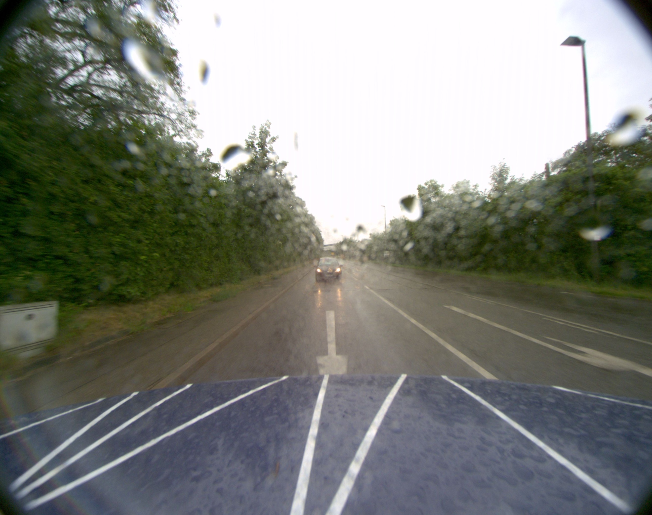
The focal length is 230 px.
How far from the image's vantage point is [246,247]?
14.9 meters

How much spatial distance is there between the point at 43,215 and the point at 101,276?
152cm

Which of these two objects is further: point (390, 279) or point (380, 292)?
point (390, 279)

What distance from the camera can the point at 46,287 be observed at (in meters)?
4.17

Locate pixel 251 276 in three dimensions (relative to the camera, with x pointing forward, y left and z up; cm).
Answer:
(1595, 525, -117)

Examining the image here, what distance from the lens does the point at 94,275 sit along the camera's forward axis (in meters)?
5.07

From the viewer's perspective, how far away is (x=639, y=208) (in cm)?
870

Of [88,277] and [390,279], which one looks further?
[390,279]

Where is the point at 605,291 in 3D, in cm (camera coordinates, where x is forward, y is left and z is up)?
(825, -1002, -114)

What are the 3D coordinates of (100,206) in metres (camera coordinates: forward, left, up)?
(5.66, 5.62, 1.33)

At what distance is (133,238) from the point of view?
20.1ft

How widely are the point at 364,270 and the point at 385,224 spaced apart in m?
19.3

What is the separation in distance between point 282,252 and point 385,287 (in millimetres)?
16671

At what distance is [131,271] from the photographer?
5983mm

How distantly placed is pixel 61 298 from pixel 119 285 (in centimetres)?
108

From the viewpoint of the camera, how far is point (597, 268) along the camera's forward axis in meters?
8.94

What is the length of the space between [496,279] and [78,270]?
659 inches

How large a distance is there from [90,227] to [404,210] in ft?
79.9

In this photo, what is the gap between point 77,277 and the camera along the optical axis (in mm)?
4674

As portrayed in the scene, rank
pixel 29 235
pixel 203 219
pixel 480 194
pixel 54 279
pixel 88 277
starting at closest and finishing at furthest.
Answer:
pixel 29 235 < pixel 54 279 < pixel 88 277 < pixel 203 219 < pixel 480 194

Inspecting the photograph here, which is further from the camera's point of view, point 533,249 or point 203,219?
point 533,249

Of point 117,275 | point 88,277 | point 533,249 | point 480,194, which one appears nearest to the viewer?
point 88,277

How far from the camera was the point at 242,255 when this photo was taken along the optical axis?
1439 centimetres
